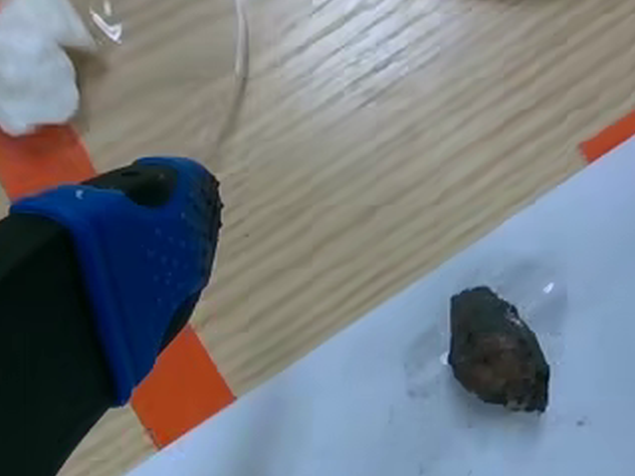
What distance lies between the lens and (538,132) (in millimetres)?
179

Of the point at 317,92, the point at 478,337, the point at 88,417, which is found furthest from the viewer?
the point at 317,92

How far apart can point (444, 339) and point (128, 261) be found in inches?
3.76

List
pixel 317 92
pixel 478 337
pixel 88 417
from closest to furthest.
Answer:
pixel 88 417 → pixel 478 337 → pixel 317 92

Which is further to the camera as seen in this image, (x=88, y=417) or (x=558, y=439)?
(x=558, y=439)

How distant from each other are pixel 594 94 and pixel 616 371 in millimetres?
65

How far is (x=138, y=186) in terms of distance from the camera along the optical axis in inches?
4.03

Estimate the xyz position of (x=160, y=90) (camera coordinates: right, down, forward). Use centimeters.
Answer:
(-3.6, -3.5, 19.1)

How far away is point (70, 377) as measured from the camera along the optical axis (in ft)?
0.305

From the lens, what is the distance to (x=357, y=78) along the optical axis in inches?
7.31

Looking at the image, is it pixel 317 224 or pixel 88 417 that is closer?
pixel 88 417

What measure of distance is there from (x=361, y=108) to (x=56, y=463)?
0.114 meters

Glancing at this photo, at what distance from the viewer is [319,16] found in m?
0.189

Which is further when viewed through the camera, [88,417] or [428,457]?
[428,457]

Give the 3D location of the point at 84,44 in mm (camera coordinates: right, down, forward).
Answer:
(-53, -45, 188)

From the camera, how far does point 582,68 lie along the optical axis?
179 millimetres

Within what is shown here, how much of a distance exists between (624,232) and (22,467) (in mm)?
135

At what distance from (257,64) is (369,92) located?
0.027 metres

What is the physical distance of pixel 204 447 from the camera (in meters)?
0.181

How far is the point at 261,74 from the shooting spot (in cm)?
18.9

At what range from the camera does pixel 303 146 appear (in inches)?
7.31

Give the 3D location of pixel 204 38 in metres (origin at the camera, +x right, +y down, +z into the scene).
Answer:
(-0.027, -0.048, 0.191)

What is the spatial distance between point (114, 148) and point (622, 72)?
0.398 ft
